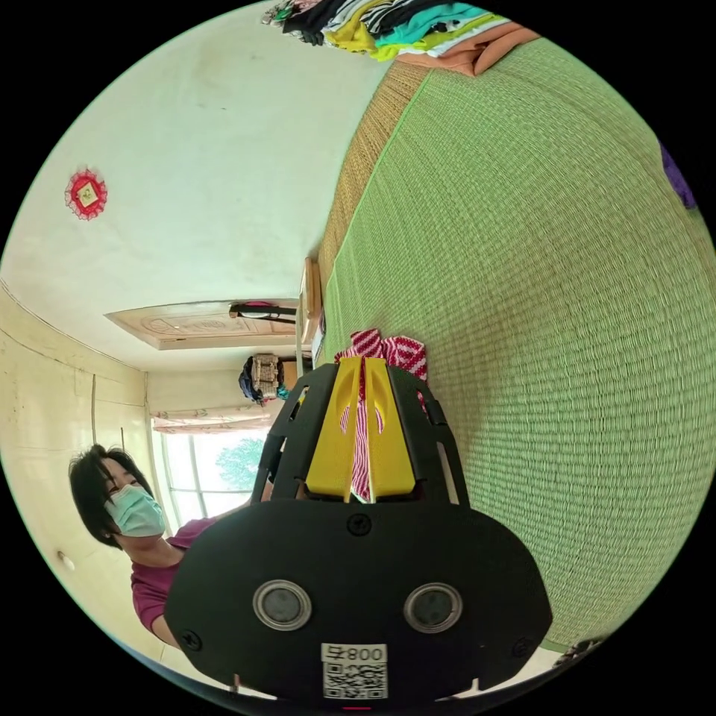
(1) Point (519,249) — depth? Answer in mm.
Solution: 131
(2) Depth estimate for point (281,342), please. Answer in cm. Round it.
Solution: 234
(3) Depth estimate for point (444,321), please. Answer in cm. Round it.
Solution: 23
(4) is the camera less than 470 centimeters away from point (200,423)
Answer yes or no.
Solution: yes
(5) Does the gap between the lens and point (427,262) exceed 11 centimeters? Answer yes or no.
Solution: yes
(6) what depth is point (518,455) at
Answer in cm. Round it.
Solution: 14
